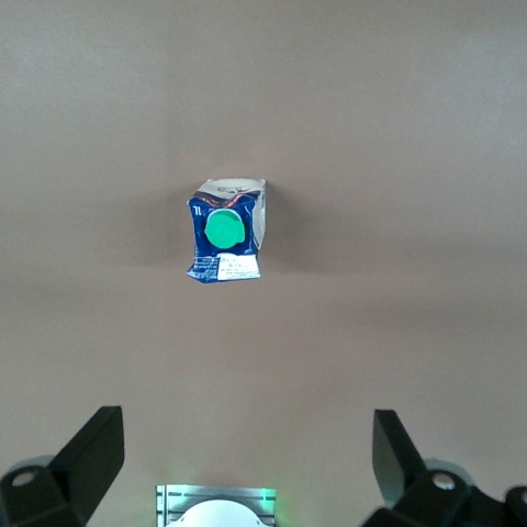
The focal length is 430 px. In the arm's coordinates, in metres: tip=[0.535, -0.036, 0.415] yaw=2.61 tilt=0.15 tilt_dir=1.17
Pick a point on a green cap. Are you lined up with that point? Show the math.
Green cap: at (225, 231)
Where the gripper would land: (260, 267)
Error right in the picture ~ -0.030 m
Error up in the picture ~ 0.033 m
Picture right, in the arm's axes = (cos(yaw), sin(yaw)) = (cos(2.61), sin(2.61)) = (-0.862, 0.507)
Picture up, in the arm's axes = (-sin(yaw), cos(yaw)) = (-0.507, -0.862)
Move = error right * picture right + error up * picture up = -0.030 * (-0.862, 0.507) + 0.033 * (-0.507, -0.862) = (0.009, -0.044) m
Goal = tip + move = (0.535, -0.036) + (0.009, -0.044) = (0.544, -0.080) m
Distance to move = sqrt(0.009**2 + (-0.044)**2) = 0.045 m
Lined up (within 0.02 m)? 0.045 >= 0.02, so no
